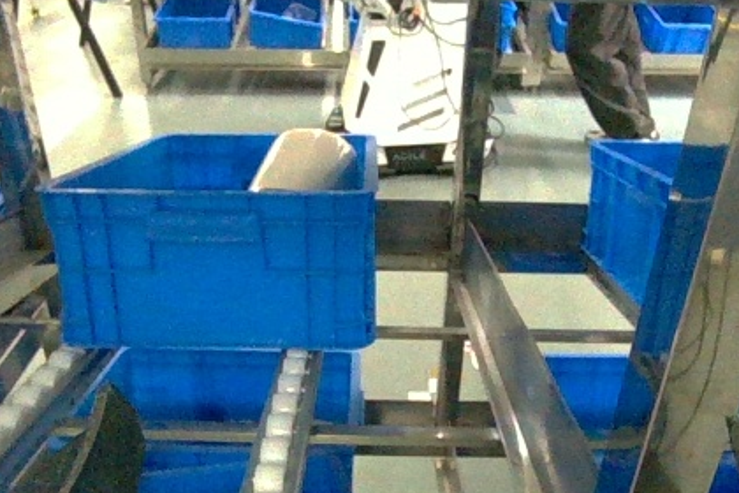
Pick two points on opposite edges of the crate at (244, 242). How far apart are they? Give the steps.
Actual size ≈ 30.2 cm
Endpoints: (55, 242), (373, 242)
Apparent size = 373 - 55 = 318 px
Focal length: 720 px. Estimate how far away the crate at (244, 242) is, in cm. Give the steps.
Distance = focal length × actual size / apparent size = 720 × 30.2 / 318 = 68.4 cm
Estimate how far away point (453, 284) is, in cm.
101.3
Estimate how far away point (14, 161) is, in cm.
99.9
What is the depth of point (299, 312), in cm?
69.6
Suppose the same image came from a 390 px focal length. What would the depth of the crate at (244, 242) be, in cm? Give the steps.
Distance = focal length × actual size / apparent size = 390 × 30.2 / 318 = 37.0 cm
